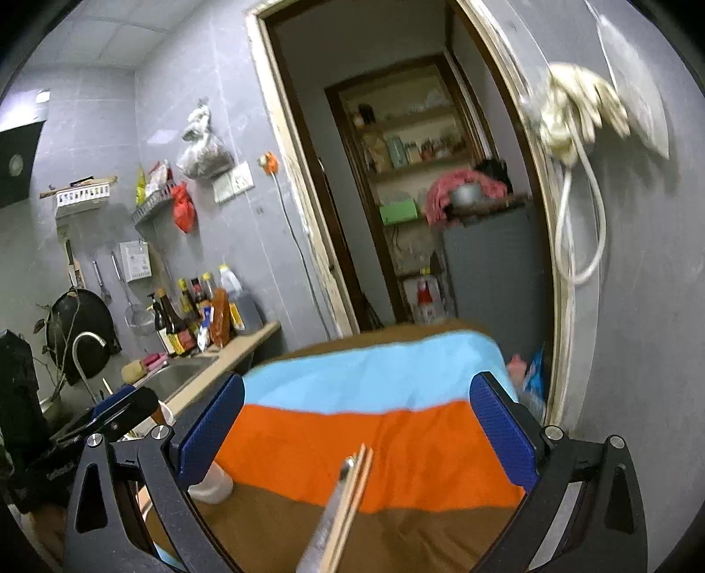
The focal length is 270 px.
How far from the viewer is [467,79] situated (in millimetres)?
1240

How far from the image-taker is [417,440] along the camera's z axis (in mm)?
288

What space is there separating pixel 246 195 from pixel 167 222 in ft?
1.549

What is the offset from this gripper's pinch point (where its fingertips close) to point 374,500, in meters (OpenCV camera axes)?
(0.020, 0.175, 0.093)

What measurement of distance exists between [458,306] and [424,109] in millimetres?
1461

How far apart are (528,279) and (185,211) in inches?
54.95

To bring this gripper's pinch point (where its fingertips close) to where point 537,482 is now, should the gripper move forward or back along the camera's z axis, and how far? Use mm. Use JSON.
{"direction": "back", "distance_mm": 85}

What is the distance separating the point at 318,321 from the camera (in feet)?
2.912

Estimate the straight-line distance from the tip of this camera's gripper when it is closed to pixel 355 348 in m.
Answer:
0.394

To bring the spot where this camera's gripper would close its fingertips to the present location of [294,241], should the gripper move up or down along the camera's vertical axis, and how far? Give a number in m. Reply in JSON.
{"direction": "up", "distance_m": 0.208}

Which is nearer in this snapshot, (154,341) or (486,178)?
(154,341)

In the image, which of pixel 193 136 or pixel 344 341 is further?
pixel 193 136

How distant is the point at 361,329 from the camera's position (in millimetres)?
936

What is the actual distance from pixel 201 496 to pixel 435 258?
1.635 metres

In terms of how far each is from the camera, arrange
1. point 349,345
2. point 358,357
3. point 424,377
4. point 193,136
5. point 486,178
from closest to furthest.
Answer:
1. point 424,377
2. point 358,357
3. point 349,345
4. point 193,136
5. point 486,178

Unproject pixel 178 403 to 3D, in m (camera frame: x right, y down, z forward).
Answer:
(-0.429, 0.259, 0.523)

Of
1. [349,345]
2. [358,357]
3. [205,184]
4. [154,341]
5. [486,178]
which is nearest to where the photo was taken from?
[358,357]

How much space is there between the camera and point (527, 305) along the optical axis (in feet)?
3.355

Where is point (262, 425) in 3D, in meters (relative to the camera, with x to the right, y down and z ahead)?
(-0.147, 0.206, 0.381)

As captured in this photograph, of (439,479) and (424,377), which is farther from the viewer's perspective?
(424,377)

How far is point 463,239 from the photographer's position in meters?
1.003

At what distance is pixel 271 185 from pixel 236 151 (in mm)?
193

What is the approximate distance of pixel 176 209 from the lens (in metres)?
0.804

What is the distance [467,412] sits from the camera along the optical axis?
0.298 meters

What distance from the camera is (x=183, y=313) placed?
93.1 centimetres

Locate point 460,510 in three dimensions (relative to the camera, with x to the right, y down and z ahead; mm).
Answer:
(98, 197, 178)

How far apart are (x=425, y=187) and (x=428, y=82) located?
2.917 ft
